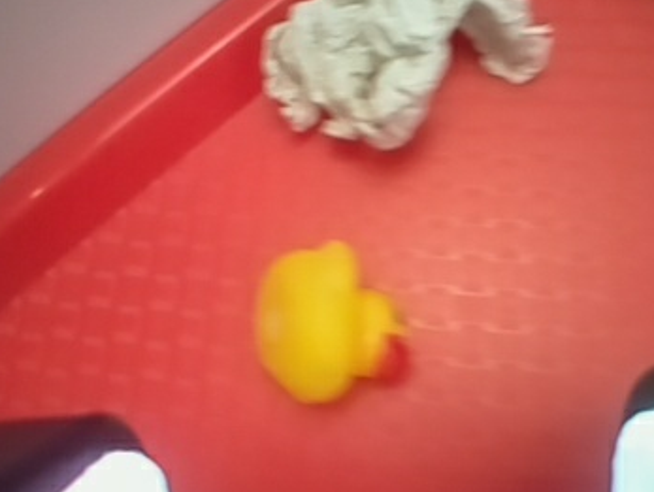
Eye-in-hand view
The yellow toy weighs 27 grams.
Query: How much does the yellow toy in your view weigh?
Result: 27 grams
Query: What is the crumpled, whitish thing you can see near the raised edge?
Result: Crumpled paper
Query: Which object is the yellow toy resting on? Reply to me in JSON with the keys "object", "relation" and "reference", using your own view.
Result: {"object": "yellow toy", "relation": "on", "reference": "red tray"}
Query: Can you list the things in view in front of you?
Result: I can see a yellow rubber duck, a crumpled piece of whitish paper and a red tray, with parts of my gripper at the edges.
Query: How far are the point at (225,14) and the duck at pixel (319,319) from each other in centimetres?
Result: about 8.5 centimetres
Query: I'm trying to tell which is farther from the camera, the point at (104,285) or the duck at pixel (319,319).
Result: the point at (104,285)
